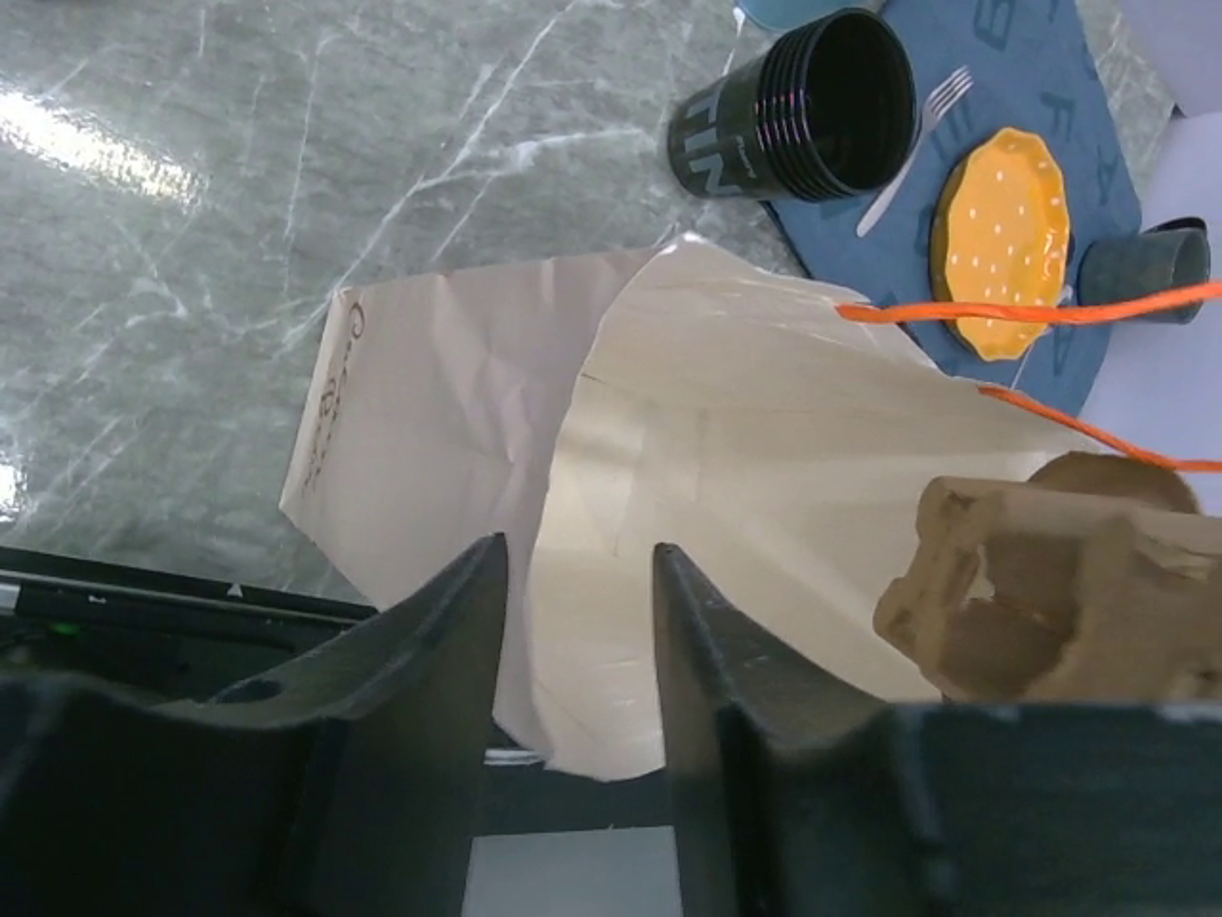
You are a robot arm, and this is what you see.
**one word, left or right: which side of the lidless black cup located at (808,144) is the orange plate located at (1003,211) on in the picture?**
right

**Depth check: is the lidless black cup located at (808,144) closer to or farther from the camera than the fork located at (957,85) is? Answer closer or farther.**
closer

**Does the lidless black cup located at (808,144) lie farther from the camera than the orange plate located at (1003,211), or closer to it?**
closer

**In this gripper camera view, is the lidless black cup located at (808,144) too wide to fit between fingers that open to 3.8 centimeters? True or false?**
true

